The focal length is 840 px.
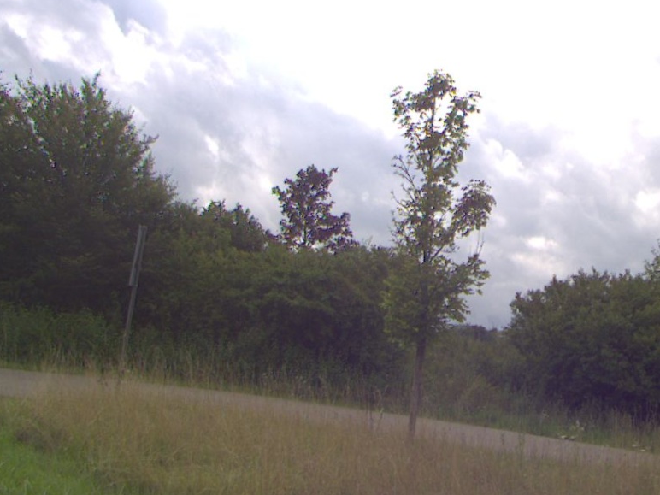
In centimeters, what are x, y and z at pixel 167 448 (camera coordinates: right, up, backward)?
(-165, -202, -896)

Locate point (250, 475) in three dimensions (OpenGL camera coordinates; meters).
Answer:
(-0.72, -2.02, -7.81)

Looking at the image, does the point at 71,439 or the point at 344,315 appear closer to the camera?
the point at 71,439

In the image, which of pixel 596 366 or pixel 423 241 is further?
pixel 596 366

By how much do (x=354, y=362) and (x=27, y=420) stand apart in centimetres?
1668

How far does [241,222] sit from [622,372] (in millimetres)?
13686

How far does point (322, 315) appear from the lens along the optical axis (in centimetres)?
2527

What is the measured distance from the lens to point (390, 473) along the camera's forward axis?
28.7 ft

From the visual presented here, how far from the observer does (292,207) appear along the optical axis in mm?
36860

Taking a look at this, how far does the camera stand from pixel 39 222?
2494cm

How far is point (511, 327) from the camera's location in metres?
28.1

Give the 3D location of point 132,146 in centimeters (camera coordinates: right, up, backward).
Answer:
(-573, 280, -2691)

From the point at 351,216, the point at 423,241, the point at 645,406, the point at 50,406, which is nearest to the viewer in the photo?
the point at 50,406

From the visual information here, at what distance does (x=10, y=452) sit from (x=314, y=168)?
27693 millimetres

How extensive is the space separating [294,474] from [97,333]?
58.5 feet

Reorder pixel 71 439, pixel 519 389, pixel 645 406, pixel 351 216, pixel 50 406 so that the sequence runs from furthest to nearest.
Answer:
1. pixel 351 216
2. pixel 519 389
3. pixel 645 406
4. pixel 50 406
5. pixel 71 439

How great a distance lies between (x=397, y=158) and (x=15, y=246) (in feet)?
56.2

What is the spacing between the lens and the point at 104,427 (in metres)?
9.36

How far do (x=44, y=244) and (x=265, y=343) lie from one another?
6933mm

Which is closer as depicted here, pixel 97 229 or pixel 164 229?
pixel 97 229

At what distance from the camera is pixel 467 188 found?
12.6 metres

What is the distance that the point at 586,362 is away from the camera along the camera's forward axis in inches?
977

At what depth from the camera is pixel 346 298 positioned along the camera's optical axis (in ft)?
84.6
